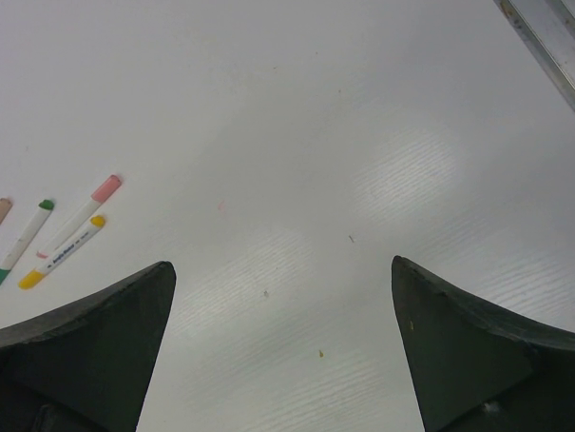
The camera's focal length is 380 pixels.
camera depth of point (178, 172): 14.3 inches.
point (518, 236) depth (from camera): 11.2 inches.
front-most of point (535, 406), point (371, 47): Point (535, 406).
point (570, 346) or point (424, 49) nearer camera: Point (570, 346).
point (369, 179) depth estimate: 12.5 inches.
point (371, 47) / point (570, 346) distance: 12.1 inches.
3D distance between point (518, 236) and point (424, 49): 6.7 inches.
